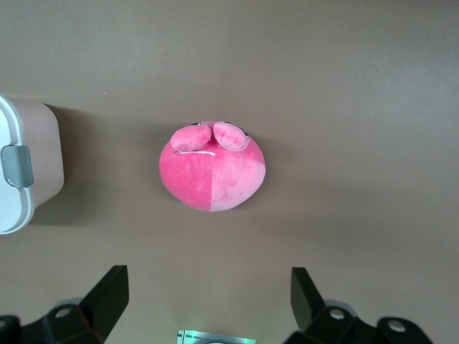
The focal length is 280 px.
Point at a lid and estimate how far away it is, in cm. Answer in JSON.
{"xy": [16, 175], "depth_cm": 41.6}
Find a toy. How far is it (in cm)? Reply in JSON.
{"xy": [212, 168], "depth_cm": 43.3}
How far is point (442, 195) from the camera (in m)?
0.577
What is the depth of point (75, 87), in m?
0.533
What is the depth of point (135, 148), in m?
0.563
